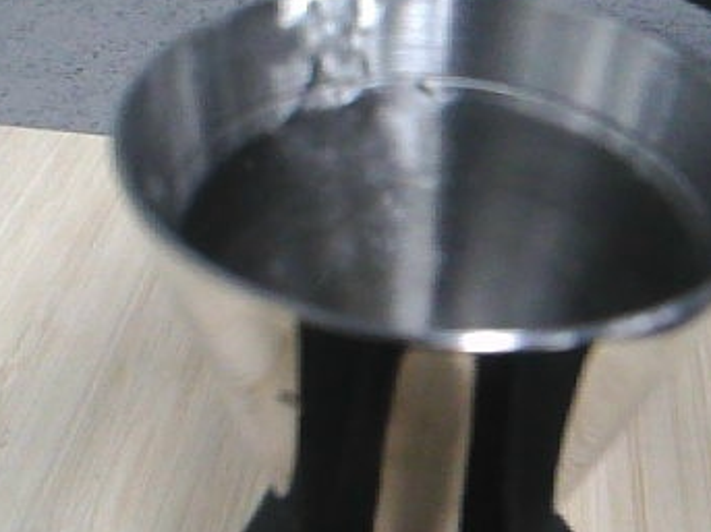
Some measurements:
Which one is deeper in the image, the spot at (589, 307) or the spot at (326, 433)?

I'd go with the spot at (589, 307).

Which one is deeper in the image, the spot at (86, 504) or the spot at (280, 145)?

I'd go with the spot at (86, 504).

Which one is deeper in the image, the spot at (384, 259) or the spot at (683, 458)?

I'd go with the spot at (683, 458).

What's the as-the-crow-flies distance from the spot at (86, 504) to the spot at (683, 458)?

~126 mm

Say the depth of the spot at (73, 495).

Roughly 213 mm from the viewpoint.

